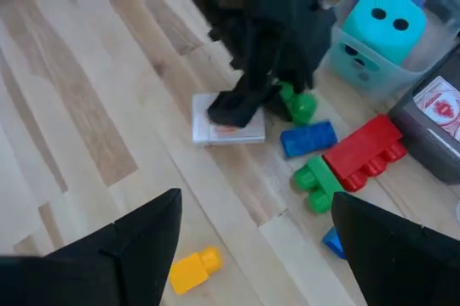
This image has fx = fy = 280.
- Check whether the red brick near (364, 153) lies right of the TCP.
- yes
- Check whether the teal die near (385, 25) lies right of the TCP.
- yes
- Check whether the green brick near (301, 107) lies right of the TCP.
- yes
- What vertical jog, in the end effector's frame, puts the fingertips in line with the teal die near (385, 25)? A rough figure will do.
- up 8 cm
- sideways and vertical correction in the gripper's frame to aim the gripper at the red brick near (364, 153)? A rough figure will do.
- right 15 cm and down 6 cm
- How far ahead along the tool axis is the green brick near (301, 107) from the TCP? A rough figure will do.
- approx. 25 cm
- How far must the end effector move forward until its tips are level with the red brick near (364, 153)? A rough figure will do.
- approx. 21 cm
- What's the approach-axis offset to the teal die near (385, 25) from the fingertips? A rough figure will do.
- approx. 25 cm
